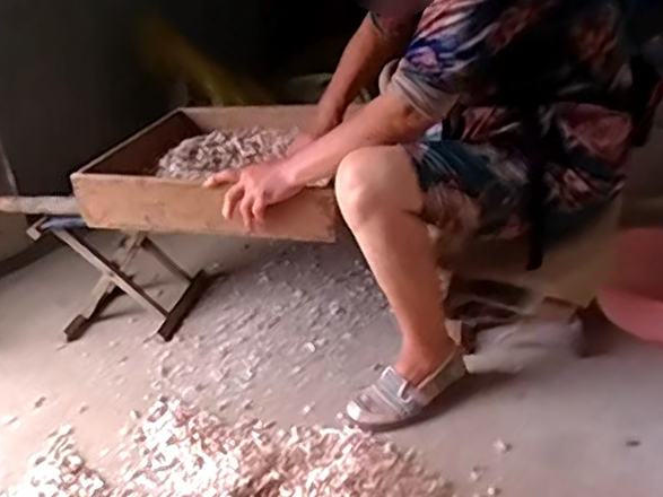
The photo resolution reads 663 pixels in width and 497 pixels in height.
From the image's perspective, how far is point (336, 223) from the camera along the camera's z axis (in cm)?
135.2

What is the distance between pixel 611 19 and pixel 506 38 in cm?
21.0

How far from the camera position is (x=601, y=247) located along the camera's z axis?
4.836 feet

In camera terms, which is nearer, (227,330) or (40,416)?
(40,416)

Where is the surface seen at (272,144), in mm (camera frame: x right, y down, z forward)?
(-138, -246, 1727)

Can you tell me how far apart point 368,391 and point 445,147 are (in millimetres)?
487

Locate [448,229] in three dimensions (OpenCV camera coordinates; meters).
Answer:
(0.202, -0.032, 1.255)

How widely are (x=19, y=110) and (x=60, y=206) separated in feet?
1.955

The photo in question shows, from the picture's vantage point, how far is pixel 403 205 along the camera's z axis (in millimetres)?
1172

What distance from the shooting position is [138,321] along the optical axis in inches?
70.73

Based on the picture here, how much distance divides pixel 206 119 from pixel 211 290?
437 mm

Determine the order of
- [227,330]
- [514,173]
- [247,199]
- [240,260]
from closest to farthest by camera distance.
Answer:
1. [514,173]
2. [247,199]
3. [227,330]
4. [240,260]

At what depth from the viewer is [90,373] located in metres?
1.646

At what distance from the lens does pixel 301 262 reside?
199.4 centimetres

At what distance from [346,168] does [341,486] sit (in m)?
0.501

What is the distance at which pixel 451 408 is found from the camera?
1.370 m

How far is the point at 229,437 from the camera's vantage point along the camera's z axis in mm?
1358

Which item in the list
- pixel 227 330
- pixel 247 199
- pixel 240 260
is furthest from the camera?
pixel 240 260

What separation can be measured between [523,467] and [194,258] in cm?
106.9

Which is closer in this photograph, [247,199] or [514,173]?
[514,173]

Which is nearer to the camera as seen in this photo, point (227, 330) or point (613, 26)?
point (613, 26)

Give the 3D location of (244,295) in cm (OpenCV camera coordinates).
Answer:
(-21.9, 11.8, 185.5)

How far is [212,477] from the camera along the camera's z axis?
48.60 inches
